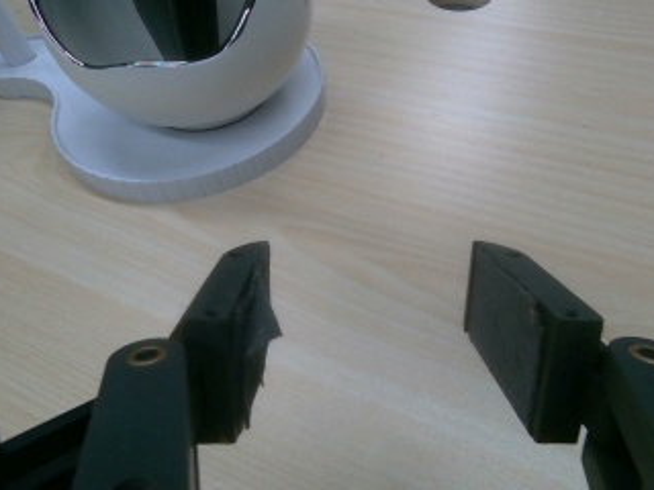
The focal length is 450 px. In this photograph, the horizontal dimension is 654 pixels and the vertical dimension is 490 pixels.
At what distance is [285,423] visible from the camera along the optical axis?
0.16 meters

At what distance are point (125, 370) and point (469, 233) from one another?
0.548 ft

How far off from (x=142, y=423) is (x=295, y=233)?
0.16 metres

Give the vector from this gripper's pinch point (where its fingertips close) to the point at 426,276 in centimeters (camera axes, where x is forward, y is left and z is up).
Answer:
(7.7, -3.3, -0.7)

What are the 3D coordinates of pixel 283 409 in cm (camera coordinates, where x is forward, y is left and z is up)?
(16.2, 1.6, -6.0)

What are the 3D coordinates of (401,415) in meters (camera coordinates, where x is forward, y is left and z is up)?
(0.157, -0.026, -0.060)

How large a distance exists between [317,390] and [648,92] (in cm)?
24.7

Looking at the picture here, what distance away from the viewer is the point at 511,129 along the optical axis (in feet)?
0.79

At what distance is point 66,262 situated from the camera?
0.21 metres

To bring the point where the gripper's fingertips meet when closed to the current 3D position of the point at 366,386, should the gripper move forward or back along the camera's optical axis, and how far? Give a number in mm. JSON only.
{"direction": "forward", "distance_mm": 52}

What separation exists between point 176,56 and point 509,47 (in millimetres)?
213

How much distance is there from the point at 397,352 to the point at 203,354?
0.369 ft

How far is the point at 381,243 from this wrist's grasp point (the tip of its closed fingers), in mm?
92

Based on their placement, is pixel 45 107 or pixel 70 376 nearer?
pixel 70 376

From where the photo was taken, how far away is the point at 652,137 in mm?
226

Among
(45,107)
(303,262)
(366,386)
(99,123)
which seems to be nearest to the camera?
(366,386)

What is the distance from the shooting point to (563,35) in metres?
0.29

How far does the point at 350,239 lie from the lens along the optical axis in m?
0.21

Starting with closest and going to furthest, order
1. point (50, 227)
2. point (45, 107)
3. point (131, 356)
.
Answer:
point (131, 356) → point (50, 227) → point (45, 107)

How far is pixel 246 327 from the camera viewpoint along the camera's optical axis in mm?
81

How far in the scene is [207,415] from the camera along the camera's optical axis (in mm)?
74

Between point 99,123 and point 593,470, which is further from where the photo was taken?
point 99,123

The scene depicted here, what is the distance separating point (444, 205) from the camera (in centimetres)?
21.2

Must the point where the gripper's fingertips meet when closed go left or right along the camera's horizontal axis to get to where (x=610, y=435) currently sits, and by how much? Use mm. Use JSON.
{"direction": "right", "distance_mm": 33}

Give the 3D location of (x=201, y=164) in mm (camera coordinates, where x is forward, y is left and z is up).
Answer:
(228, 64, 41)

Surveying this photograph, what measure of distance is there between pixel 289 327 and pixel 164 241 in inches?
3.16

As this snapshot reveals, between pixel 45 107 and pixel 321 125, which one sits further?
pixel 45 107
